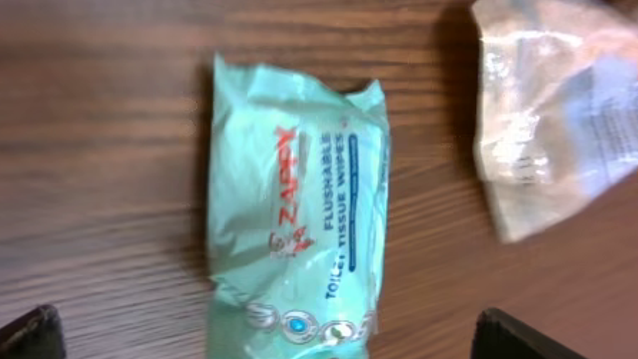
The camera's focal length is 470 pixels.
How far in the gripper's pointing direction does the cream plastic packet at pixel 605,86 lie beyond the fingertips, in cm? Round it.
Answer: 13 cm
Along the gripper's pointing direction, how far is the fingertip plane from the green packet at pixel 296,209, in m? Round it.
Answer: 0.07 m
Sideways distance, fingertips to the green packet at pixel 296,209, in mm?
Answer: 10 mm right
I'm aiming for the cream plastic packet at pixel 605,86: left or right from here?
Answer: Right
